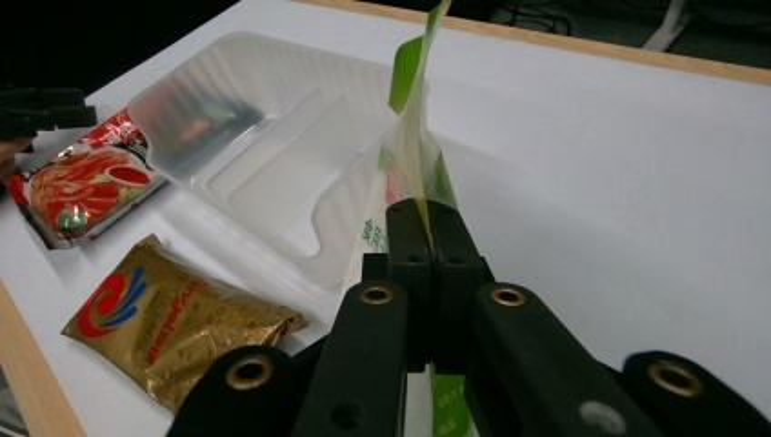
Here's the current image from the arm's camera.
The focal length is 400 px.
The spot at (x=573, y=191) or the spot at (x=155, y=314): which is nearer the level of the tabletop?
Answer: the spot at (x=573, y=191)
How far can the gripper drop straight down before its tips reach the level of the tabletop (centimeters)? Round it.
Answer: 15 centimeters
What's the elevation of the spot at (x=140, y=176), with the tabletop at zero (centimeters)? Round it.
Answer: 3 centimeters
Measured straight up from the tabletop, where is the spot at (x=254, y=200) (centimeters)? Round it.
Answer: 5 centimeters
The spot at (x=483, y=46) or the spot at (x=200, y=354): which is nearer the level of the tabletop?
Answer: the spot at (x=483, y=46)
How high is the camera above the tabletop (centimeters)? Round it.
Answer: 24 centimeters
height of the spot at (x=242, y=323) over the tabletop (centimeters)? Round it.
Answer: 4 centimeters
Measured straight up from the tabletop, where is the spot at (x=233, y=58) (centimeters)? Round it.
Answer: 7 centimeters
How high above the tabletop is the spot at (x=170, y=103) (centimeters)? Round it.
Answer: 7 centimeters
